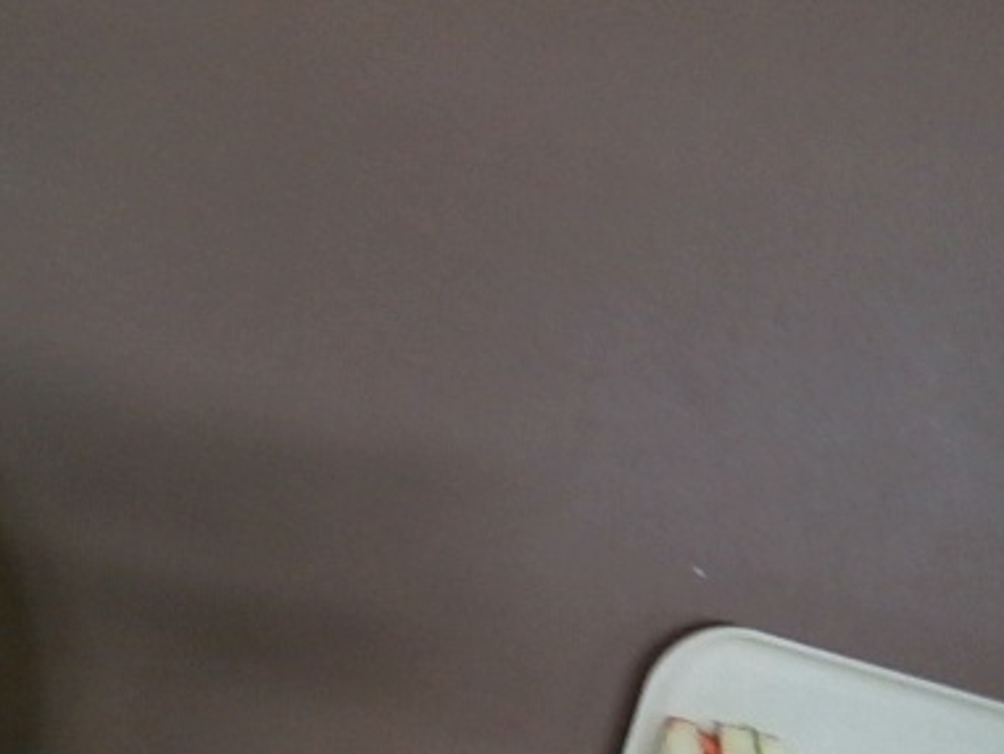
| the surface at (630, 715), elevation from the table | 0.000 m. |
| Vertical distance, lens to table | 0.390 m. |
